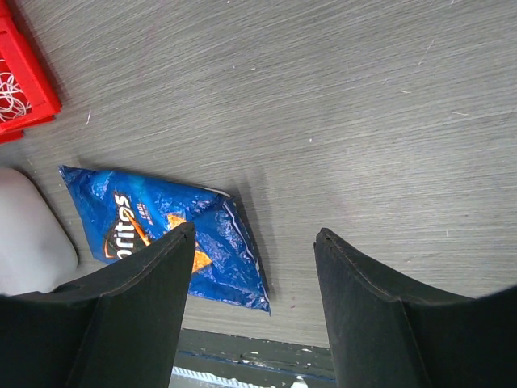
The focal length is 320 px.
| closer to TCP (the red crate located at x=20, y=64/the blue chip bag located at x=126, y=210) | the blue chip bag |
